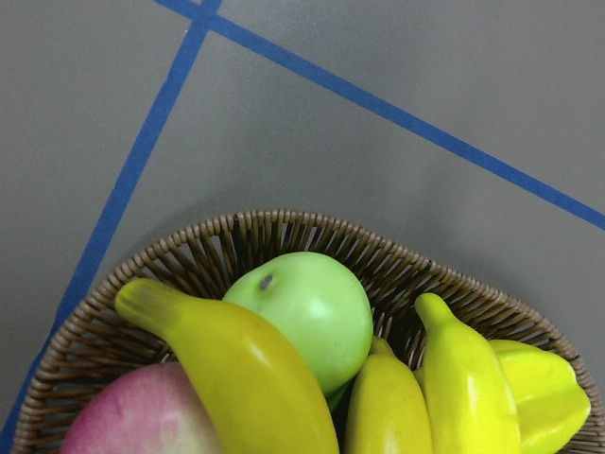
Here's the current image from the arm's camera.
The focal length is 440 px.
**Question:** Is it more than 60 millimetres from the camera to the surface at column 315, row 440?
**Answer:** yes

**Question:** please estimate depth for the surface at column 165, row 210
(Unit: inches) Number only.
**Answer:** 9.4

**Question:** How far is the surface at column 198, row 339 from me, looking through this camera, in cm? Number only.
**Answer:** 14.7

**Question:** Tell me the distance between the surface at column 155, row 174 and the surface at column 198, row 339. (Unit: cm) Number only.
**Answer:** 12.3

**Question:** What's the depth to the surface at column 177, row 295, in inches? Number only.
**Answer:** 6.5

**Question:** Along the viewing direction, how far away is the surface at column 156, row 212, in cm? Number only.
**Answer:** 23.9

